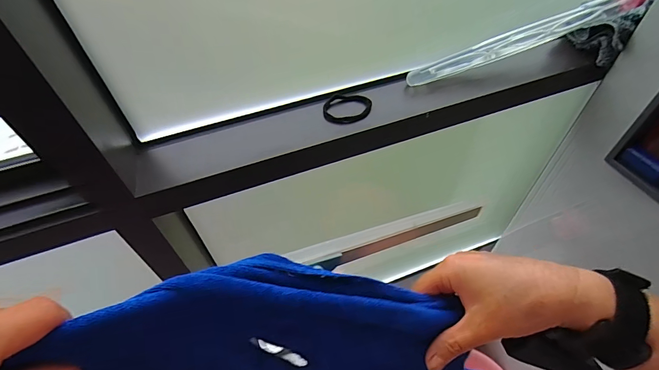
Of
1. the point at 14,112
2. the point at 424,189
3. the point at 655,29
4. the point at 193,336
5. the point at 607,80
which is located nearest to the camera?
the point at 193,336

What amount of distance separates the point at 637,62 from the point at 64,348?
658 mm

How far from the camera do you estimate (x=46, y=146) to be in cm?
33.5

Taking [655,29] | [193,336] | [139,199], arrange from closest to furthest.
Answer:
[193,336] < [139,199] < [655,29]

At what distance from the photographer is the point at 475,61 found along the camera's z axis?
1.616ft

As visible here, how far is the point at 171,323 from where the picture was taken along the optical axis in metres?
0.214

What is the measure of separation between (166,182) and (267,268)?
24.0 centimetres

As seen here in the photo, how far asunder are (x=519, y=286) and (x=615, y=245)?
46.4cm

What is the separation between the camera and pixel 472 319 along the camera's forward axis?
0.264 metres

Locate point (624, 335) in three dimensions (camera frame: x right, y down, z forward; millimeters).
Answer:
(192, 98, 233)

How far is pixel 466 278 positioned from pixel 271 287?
14.7cm

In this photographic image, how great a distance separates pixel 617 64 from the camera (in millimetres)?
502

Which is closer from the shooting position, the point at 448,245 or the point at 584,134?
the point at 584,134

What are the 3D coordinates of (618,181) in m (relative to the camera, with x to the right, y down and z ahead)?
(0.436, -0.005, 0.540)

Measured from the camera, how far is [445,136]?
2.995ft

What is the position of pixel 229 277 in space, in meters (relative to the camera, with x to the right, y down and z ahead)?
(-0.061, 0.057, 0.219)

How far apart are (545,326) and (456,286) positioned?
0.062 meters

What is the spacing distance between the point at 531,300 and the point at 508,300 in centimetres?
1.4

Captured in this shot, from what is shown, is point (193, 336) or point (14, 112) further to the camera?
point (14, 112)

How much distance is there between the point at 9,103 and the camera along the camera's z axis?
0.299m

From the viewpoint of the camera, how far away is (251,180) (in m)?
0.499

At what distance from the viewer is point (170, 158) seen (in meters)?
0.425
